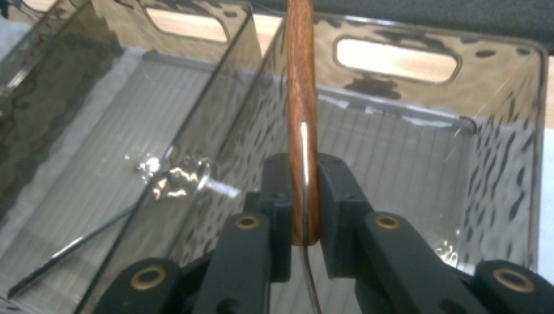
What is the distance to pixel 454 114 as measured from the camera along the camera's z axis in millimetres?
222

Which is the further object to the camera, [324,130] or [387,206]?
[324,130]

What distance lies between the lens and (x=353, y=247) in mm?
73

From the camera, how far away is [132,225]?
15.2 cm

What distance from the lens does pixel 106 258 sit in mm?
144

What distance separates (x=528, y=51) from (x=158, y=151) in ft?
0.895

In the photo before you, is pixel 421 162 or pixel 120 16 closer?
pixel 421 162

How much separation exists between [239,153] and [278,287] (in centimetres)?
9.5

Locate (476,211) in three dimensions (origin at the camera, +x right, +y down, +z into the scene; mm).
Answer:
(126, 34, 178)

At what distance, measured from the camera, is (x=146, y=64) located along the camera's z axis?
1.006 ft

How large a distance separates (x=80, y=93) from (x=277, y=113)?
0.188m

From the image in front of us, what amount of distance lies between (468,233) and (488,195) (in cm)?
2.9

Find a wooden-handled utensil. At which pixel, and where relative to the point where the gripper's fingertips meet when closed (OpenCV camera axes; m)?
(301,98), offset (-0.001, -0.026, -0.019)

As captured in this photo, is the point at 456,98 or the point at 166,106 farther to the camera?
the point at 166,106

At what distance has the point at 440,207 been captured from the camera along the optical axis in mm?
202

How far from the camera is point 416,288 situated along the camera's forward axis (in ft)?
0.159

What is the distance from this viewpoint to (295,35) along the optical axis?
3.73 inches

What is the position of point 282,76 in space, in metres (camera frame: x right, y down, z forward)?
(0.005, -0.062, 0.219)
